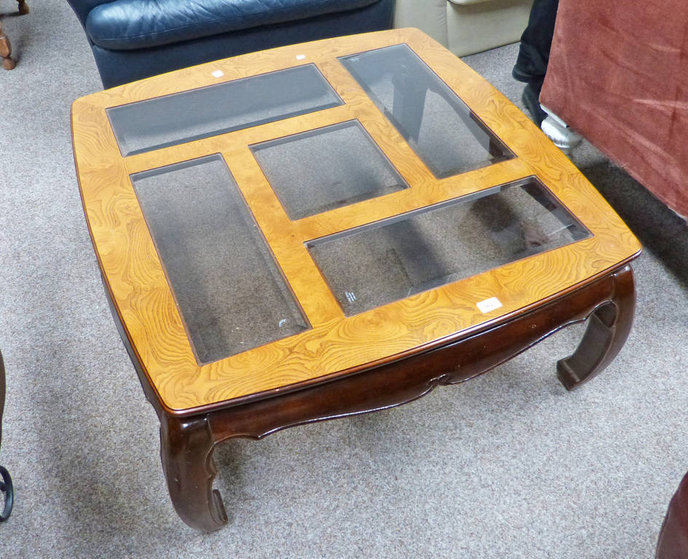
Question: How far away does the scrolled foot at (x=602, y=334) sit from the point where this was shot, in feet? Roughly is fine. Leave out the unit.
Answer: 7

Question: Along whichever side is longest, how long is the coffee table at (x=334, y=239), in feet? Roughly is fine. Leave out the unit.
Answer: 4

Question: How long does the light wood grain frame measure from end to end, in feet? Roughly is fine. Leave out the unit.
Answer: 3

